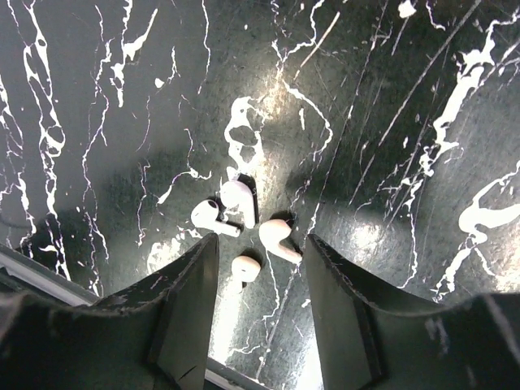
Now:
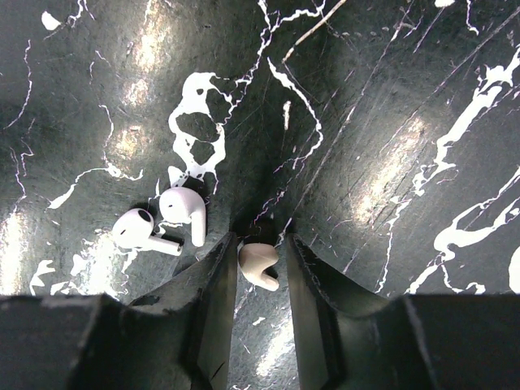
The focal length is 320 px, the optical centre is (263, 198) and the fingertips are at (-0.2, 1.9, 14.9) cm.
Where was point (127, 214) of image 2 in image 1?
[201, 204]
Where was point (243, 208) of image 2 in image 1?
[281, 196]
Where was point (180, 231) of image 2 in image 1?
[238, 217]
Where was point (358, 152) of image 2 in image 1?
[363, 141]
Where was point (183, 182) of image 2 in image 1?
[237, 178]
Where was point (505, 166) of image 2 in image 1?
[514, 140]
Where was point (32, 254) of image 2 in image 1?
[149, 239]
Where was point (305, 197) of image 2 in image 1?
[327, 184]
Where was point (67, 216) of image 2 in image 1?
[168, 208]
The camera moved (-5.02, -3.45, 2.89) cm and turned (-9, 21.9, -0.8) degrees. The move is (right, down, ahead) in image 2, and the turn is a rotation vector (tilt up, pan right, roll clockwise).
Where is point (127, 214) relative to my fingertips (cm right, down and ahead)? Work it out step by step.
Match in image 1: (201, 204)
Lens distortion: small
Corrected for the turn = (201, 204) rotated by (9, -21.9, 0.8) degrees = (55, 147)
Shift in x = 55 - 127 = -72 px
Pixels from centre = 55 - 263 = -208 px
Depth = (focal length * move right - pixels from centre * move ahead) / shift = (320 * (-5.02) - (-208) * 2.89) / (-72) = (-1606.4 - (-601.12)) / (-72) = -1005.28 / (-72) = 14.0 cm
Right of the camera = (x - centre x) * depth / focal length = (127 - 263) * 14.0 / 320 = -6.0 cm
Down from the camera = (y - centre y) * depth / focal length = (214 - 198) * 14.0 / 320 = 0.7 cm
From the fingertips = (right, down, depth) - fingertips = (-6.0, 0.7, 14.0) - (-0.2, 1.9, 14.9) = (-5.8, -1.2, -0.9) cm
If I closed now, would that point be between the fingertips? no
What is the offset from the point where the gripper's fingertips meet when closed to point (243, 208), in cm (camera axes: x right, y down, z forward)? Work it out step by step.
Match in image 1: (281, 196)
Lens distortion: small
Corrected for the turn = (281, 196) rotated by (9, -21.9, 0.8) degrees = (154, 142)
Shift in x = 154 - 243 = -89 px
Pixels from centre = 154 - 263 = -109 px
Depth = (focal length * move right - pixels from centre * move ahead) / shift = (320 * (-5.02) - (-109) * 2.89) / (-89) = (-1606.4 - (-315.01)) / (-89) = -1291.39 / (-89) = 14.5 cm
Right of the camera = (x - centre x) * depth / focal length = (243 - 263) * 14.5 / 320 = -0.9 cm
Down from the camera = (y - centre y) * depth / focal length = (208 - 198) * 14.5 / 320 = 0.5 cm
From the fingertips = (right, down, depth) - fingertips = (-0.9, 0.5, 14.5) - (-0.2, 1.9, 14.9) = (-0.7, -1.4, -0.4) cm
If I closed now, would that point be between the fingertips? maybe
